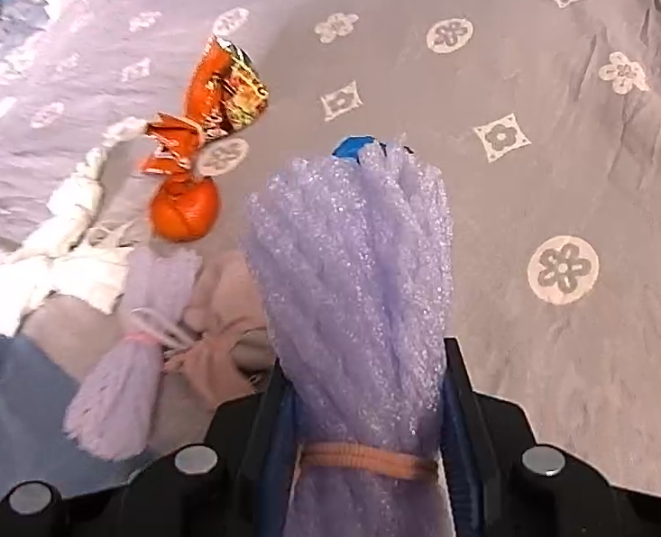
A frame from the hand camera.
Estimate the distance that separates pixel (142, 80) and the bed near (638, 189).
Somewhere around 20.5 inches.
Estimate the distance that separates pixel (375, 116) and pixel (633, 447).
Somewhere around 12.5 inches.
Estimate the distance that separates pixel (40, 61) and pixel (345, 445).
Somewhere around 33.4 inches.
